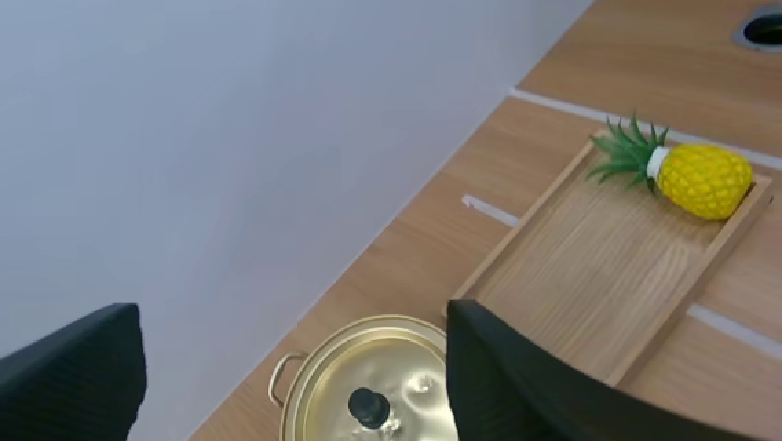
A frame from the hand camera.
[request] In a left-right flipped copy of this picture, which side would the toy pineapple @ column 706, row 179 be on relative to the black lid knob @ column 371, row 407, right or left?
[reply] Left.
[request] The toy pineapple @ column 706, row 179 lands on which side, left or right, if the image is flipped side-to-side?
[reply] Left.
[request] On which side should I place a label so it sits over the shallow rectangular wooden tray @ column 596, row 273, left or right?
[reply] Right.
